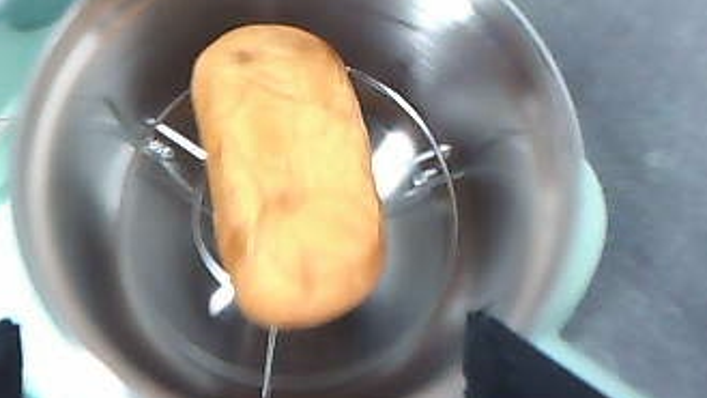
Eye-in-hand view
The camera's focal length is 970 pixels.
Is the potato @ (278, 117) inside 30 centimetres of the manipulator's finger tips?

yes

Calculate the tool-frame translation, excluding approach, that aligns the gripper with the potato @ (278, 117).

1.0 centimetres right, 2.5 centimetres down

